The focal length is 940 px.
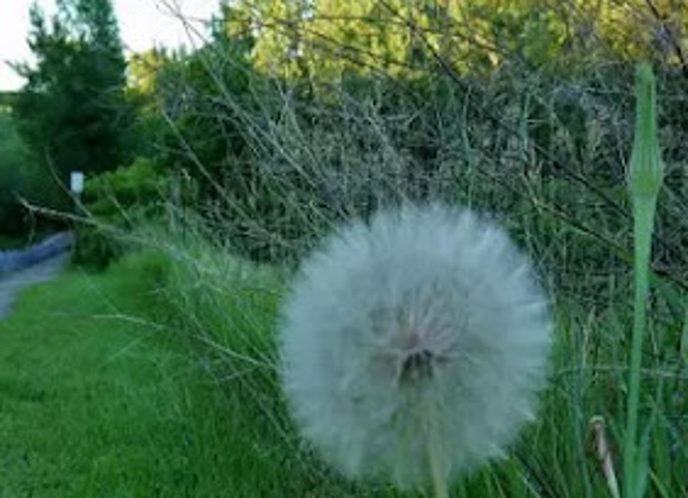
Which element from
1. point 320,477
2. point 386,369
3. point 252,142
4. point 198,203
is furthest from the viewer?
point 198,203

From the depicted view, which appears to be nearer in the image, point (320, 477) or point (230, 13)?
point (320, 477)

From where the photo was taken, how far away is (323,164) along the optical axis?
2.82 m

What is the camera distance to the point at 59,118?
4910 centimetres

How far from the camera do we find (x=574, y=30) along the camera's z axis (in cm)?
266

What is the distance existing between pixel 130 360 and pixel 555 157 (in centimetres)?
435

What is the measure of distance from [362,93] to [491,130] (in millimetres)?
992

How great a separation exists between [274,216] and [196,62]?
3.03 ft

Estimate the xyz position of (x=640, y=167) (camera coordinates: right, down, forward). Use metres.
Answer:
(0.25, -0.07, 0.81)

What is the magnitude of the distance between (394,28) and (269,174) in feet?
2.05

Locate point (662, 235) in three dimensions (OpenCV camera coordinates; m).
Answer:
(0.76, -0.03, 2.27)

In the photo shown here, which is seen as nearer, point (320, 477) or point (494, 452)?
point (494, 452)

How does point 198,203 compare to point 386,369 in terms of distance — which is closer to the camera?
point 386,369

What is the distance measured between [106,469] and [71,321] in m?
6.21

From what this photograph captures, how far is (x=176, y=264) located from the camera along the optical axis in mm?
4865

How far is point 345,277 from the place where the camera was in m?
0.93

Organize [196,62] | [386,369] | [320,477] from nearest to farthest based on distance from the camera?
1. [386,369]
2. [320,477]
3. [196,62]

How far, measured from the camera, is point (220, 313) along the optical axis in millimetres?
3932

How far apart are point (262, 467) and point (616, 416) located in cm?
168

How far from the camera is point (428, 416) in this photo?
0.86 metres

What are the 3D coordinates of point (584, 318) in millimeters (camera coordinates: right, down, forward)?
(554, 164, 2183)

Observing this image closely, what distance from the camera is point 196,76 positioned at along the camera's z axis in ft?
14.2

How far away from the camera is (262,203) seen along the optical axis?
4.92m
